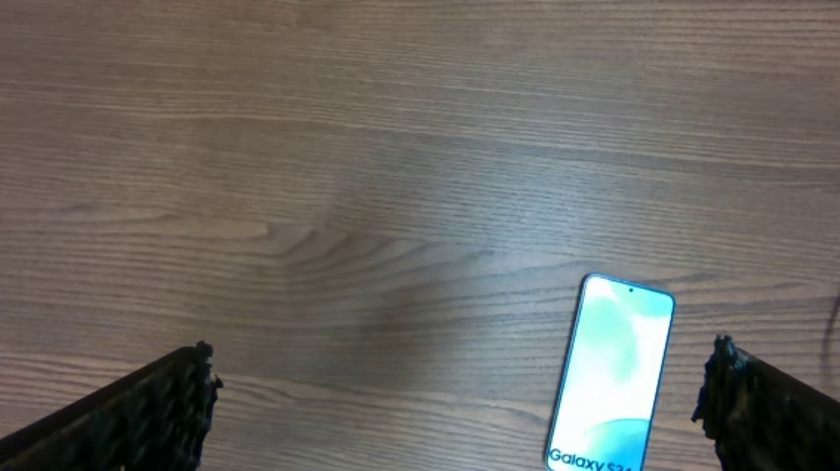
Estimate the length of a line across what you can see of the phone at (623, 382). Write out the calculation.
Physical span ≈ 7.4 cm
Endpoints: (565, 370), (656, 389)
Span in the image = √((656 − 565)² + (389 − 370)²) = 93 px
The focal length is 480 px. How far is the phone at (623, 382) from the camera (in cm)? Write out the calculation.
Depth = focal length × physical span / span in the image = 480 × 7.4 / 93 = 38.2 cm
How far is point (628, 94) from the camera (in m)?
0.41
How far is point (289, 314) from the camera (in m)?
0.39
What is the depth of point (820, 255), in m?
0.40
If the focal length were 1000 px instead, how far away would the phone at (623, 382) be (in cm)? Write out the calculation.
Depth = focal length × physical span / span in the image = 1000 × 7.4 / 93 = 79.6 cm
